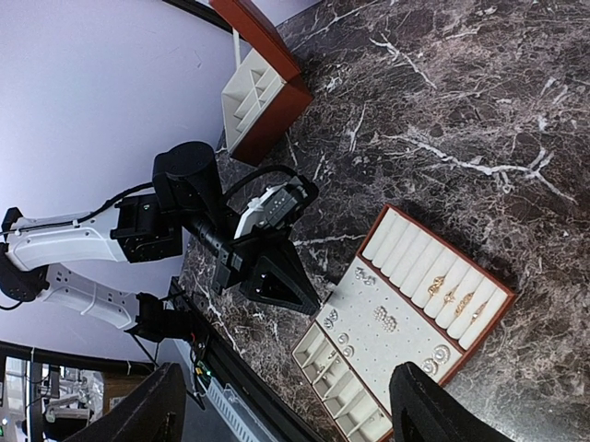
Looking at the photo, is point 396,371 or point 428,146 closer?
point 396,371

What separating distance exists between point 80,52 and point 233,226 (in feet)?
2.157

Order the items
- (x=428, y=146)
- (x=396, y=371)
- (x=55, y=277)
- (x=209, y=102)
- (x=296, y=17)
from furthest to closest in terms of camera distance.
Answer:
(x=209, y=102) > (x=296, y=17) > (x=55, y=277) > (x=428, y=146) > (x=396, y=371)

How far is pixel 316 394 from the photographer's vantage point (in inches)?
12.21

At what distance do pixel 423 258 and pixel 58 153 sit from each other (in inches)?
30.27

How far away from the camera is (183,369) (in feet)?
2.079

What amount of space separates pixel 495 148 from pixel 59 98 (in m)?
0.836

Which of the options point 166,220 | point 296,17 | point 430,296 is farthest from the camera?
point 296,17

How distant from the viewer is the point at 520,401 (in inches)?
6.74

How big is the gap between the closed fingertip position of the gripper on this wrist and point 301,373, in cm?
30.6

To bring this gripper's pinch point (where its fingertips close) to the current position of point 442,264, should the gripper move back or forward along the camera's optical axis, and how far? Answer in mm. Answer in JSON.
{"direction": "forward", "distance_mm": 149}

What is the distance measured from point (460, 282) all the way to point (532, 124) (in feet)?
0.513

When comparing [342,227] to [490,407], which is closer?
[490,407]

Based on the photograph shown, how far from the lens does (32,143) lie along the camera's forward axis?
1.838 ft

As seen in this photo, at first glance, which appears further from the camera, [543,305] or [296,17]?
[296,17]

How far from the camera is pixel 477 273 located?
0.216 meters

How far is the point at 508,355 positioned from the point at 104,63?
909mm

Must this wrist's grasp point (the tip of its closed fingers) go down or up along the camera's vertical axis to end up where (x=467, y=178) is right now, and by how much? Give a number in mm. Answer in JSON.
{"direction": "up", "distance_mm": 92}

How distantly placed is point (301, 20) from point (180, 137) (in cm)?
42.0

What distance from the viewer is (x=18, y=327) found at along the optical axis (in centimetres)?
58.0

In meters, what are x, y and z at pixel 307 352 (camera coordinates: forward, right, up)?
(0.342, 0.024, -0.150)

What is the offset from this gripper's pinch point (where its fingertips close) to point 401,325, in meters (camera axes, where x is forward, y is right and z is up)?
(0.164, 0.102, -0.040)

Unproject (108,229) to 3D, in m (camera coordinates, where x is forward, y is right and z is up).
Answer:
(0.336, -0.212, -0.010)

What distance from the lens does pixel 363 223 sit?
13.83 inches

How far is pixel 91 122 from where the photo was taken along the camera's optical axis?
63.8 centimetres

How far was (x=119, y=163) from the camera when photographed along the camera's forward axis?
69.5 cm

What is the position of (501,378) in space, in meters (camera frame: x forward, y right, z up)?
(0.190, 0.172, -0.126)
